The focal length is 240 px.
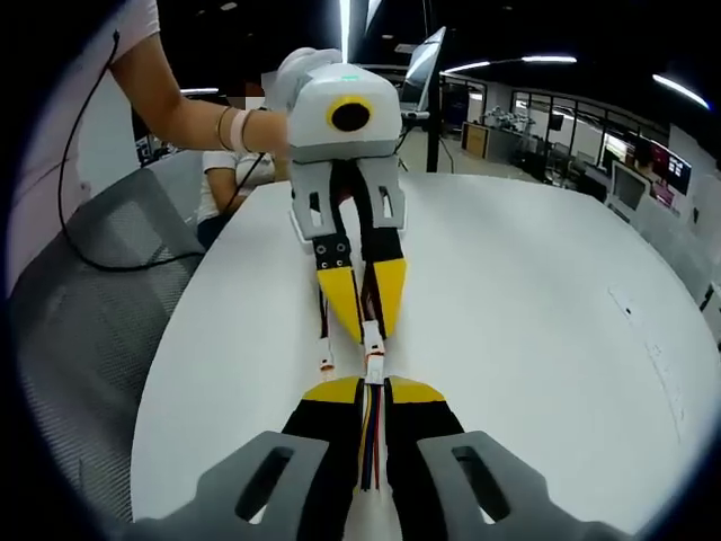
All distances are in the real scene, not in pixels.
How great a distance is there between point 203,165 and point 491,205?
0.860 m

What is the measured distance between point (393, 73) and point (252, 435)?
617.2cm

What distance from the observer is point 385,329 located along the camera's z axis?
0.140m

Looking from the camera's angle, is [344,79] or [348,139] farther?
[348,139]

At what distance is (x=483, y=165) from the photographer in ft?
11.472

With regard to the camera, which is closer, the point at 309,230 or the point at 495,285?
the point at 309,230

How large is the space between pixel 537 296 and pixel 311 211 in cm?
24.4

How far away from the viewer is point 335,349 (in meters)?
0.179

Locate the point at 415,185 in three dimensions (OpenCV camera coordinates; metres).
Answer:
(0.095, -0.183, 0.463)

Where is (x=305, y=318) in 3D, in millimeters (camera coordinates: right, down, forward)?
(-56, 39, 203)

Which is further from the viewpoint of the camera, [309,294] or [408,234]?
[408,234]

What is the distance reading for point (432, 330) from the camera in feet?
0.628

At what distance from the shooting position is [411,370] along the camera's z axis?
0.539ft

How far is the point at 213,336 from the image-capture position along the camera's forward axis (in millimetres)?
183

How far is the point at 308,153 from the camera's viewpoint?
14.0 centimetres

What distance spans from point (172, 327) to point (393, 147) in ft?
0.892

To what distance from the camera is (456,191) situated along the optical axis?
44.7cm

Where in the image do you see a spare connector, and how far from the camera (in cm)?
(326, 365), 16.3 cm
